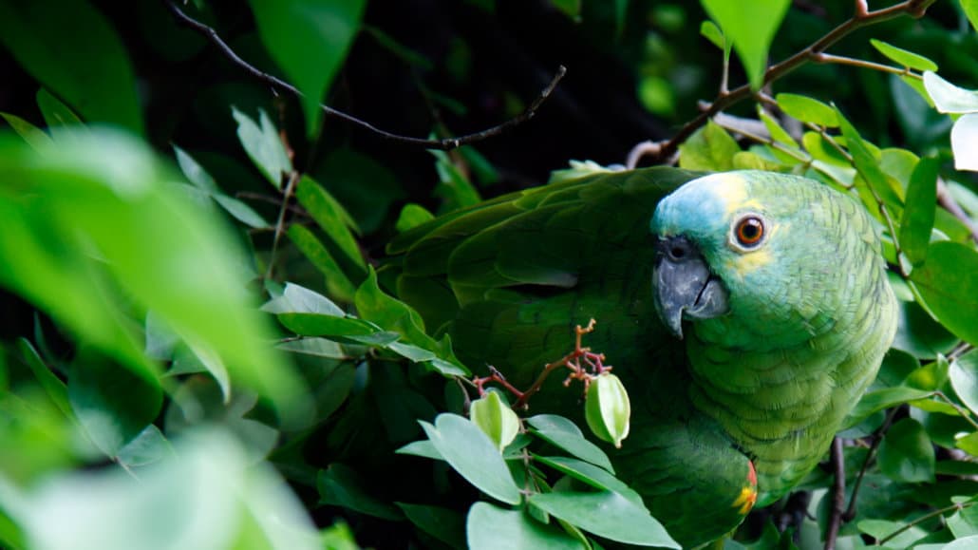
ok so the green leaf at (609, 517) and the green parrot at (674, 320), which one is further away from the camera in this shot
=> The green parrot
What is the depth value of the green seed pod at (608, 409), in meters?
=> Approx. 0.345 m
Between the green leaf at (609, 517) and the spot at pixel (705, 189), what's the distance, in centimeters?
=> Approx. 11.8 cm
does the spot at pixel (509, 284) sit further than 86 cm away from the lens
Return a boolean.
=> False
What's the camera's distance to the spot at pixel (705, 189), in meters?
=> Approx. 0.404 m
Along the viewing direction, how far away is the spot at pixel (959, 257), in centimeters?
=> Approx. 40.8 cm
